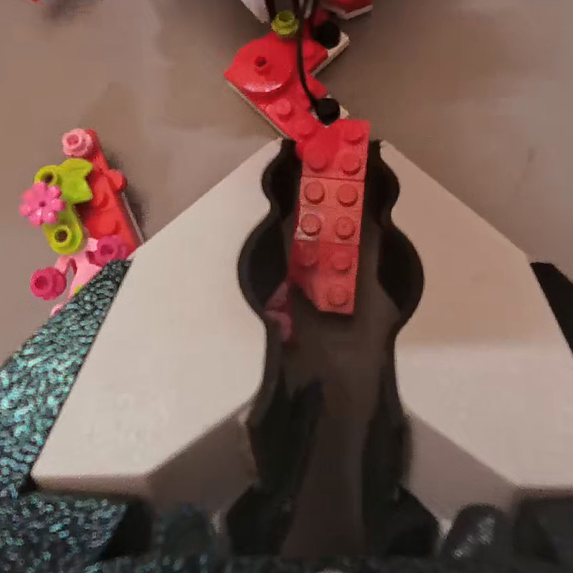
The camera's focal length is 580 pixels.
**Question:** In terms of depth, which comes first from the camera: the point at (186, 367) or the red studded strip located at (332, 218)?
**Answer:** The point at (186, 367).

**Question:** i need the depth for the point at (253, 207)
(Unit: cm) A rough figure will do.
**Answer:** 11cm.

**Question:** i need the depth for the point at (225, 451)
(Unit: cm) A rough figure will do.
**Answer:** 7cm.

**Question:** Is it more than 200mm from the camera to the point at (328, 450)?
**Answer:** No.

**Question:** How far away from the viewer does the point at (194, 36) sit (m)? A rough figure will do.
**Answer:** 0.16m.

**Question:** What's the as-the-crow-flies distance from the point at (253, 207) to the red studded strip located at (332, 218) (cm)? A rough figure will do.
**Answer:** 3cm.

